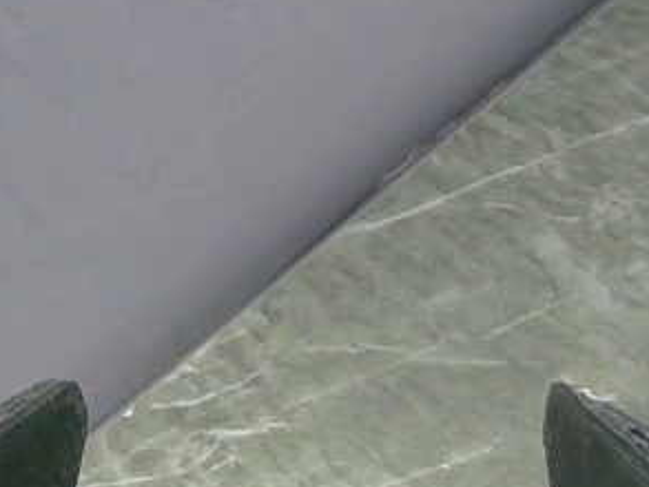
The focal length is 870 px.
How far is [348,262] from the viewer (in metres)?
0.429

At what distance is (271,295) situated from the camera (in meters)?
0.430

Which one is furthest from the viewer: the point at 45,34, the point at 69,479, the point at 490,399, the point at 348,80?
the point at 348,80

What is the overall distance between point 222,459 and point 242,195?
122mm

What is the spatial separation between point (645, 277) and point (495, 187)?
8.5cm

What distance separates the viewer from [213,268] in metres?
0.428

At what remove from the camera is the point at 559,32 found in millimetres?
509

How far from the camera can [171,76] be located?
1.094 ft

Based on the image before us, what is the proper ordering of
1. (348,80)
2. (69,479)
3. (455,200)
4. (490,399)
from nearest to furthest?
(69,479) < (490,399) < (348,80) < (455,200)

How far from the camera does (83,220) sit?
35.1 cm

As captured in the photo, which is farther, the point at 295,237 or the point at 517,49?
the point at 517,49

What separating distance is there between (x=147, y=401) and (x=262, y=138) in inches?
5.45

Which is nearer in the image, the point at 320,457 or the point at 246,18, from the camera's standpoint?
the point at 246,18

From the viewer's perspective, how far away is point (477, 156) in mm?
440

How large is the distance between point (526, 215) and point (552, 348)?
0.229 feet

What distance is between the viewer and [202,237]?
1.338 ft

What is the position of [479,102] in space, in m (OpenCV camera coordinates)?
(0.089, -0.080, 0.503)

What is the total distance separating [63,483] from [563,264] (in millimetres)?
309

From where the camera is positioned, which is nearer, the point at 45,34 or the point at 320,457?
the point at 45,34

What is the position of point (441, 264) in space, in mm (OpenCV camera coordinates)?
(57, 10, 417)

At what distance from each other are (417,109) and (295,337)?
0.140 m

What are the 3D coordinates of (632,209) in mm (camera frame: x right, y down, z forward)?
(146, -16, 408)

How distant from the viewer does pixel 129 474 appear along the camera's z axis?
1.317 ft
